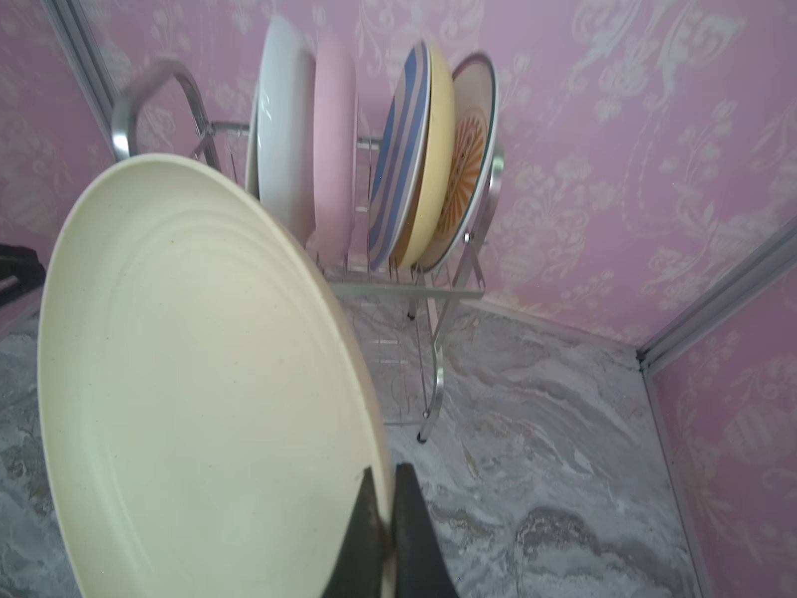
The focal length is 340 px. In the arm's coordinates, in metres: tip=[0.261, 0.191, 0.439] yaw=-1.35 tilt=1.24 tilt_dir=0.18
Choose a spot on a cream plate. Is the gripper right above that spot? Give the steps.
Cream plate: pixel (211, 428)
Spot straight below the gripper: (385, 484)
Gap right in the picture ≈ -0.068 m
Gap up in the picture ≈ 0.030 m
Picture right, in the arm's axes = (cos(yaw), sin(yaw)) = (cos(-1.35), sin(-1.35)) = (0.219, -0.976)
Picture up, in the arm's axes = (-sin(yaw), cos(yaw)) = (0.976, 0.219)
Move = gap right × picture right + gap up × picture up = -0.068 × (0.219, -0.976) + 0.030 × (0.976, 0.219) = (0.014, 0.073) m
Goal = tip + move = (0.261, 0.191) + (0.014, 0.073) = (0.275, 0.264) m
Distance to move = √(0.014² + 0.073²) = 0.074 m
Lined up (within 0.02 m)? 0.074 ≥ 0.02, so no
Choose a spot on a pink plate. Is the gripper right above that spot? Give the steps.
Pink plate: pixel (334, 88)
Spot straight below the gripper: (385, 484)
Gap right in the picture ≈ -0.039 m
Gap up in the picture ≈ 0.235 m
Picture right, in the arm's axes = (cos(yaw), sin(yaw)) = (cos(-1.35), sin(-1.35)) = (0.219, -0.976)
Picture up, in the arm's axes = (-sin(yaw), cos(yaw)) = (0.976, 0.219)
Move = gap right × picture right + gap up × picture up = -0.039 × (0.219, -0.976) + 0.235 × (0.976, 0.219) = (0.221, 0.090) m
Goal = tip + move = (0.261, 0.191) + (0.221, 0.090) = (0.482, 0.281) m
Distance to move = √(0.221² + 0.090²) = 0.239 m
Lined up (within 0.02 m)? 0.239 ≥ 0.02, so no
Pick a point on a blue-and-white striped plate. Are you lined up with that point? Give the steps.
Blue-and-white striped plate: pixel (411, 144)
Spot straight below the gripper: (385, 484)
Gap right in the picture ≈ 0.021 m
Gap up in the picture ≈ 0.230 m
Picture right, in the arm's axes = (cos(yaw), sin(yaw)) = (cos(-1.35), sin(-1.35)) = (0.219, -0.976)
Picture up, in the arm's axes = (-sin(yaw), cos(yaw)) = (0.976, 0.219)
Move = gap right × picture right + gap up × picture up = 0.021 × (0.219, -0.976) + 0.230 × (0.976, 0.219) = (0.229, 0.030) m
Goal = tip + move = (0.261, 0.191) + (0.229, 0.030) = (0.490, 0.221) m
Distance to move = √(0.229² + 0.030²) = 0.231 m
Lined up (within 0.02 m)? 0.231 ≥ 0.02, so no
